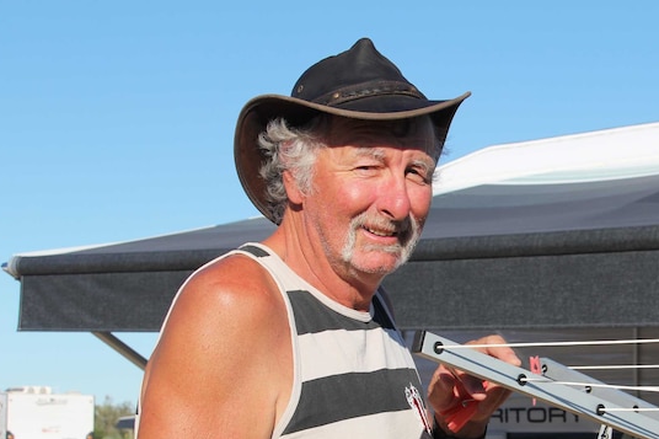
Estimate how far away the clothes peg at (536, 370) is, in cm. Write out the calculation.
Endpoints: (532, 355), (536, 405)
Actual size ≈ 8.6 cm
Size in the image = √((536 - 532)² + (405 - 355)²) = 50 px
Focal length ≈ 1180 px
Distance = focal length × actual size / size in the image = 1180 × 8.6 / 50 = 203.0 cm
